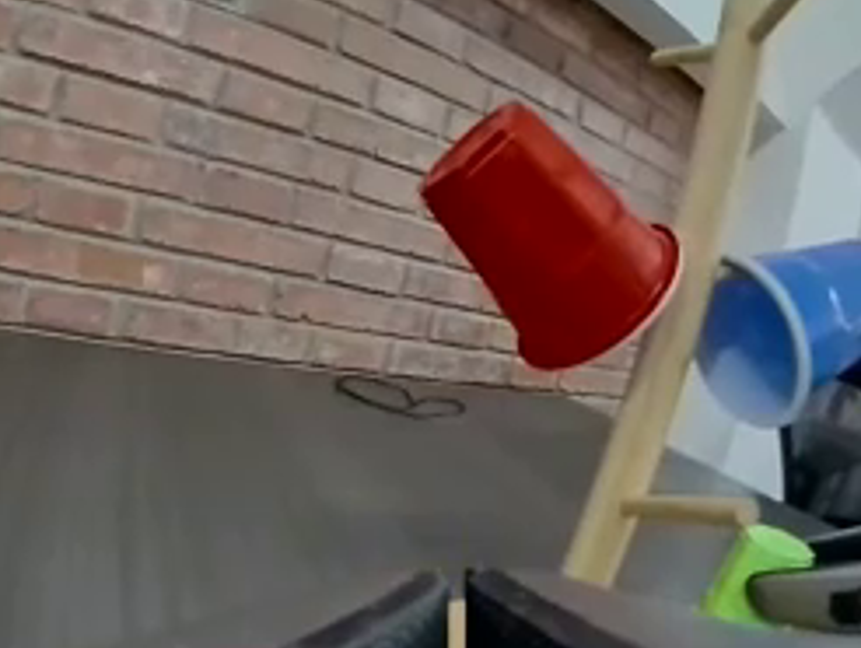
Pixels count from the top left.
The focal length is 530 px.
Query: Edge to edge, how wide is the red cup at (575, 274)? Report lengths in mm. No need to be exact. Write numbers in words.
Result: Fifty-one millimetres
Query: The red cup at (575, 274) length? Report lengths in mm. No need to be exact. Write numbers in words.
Result: Eighty-two millimetres
Query: Compute the depth of the red cup at (575, 274) in camera coordinates. Report lengths in mm. No need to be exact. Write numbers in words.
Result: One hundred sixty-three millimetres
Query: Estimate how far the blue cup at (796, 324) lies from the red cup at (575, 274) in the physical scene. Report lengths in mm. No need to be exact. Write numbers in words.
Result: Eighty-one millimetres
